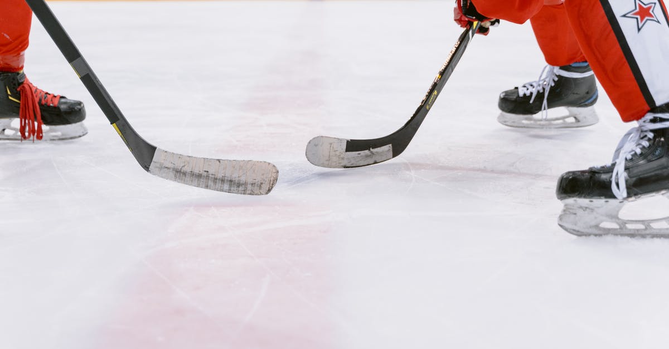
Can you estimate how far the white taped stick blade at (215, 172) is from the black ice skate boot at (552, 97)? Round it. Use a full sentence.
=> A straight line from the black ice skate boot at (552, 97) to the white taped stick blade at (215, 172) would be 1.0 m long.
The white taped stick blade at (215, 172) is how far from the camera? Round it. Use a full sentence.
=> From where the picture was taken, the white taped stick blade at (215, 172) is about 2.1 m away.
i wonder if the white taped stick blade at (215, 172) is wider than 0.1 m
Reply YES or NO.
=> NO
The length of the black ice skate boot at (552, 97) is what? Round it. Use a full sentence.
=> The actual length of the black ice skate boot at (552, 97) is close to 0.3 m.
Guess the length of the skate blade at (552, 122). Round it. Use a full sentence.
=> The span of the skate blade at (552, 122) along its longest direction is 0.3 m.
